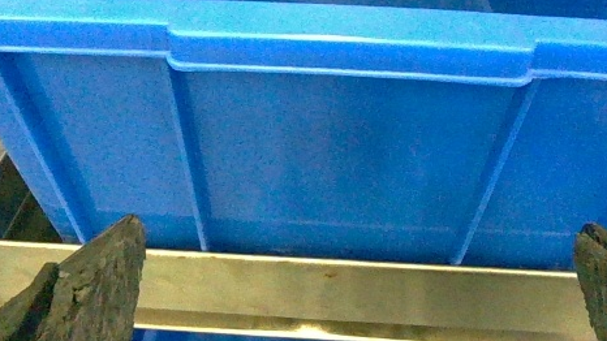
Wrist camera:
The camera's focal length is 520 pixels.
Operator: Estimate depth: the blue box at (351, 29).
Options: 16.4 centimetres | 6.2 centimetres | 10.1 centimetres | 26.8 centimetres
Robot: 16.4 centimetres
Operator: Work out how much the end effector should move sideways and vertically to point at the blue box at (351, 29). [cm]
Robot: Right 0.6 centimetres and up 1.2 centimetres.
